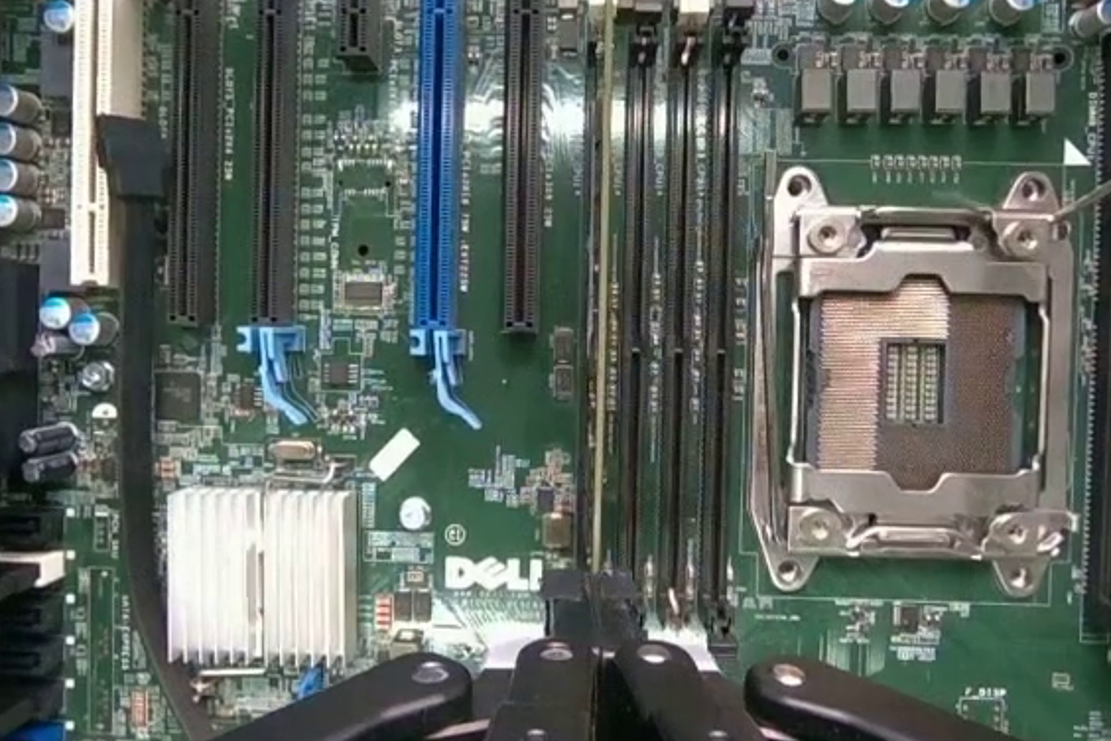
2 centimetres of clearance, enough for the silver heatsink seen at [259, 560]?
no
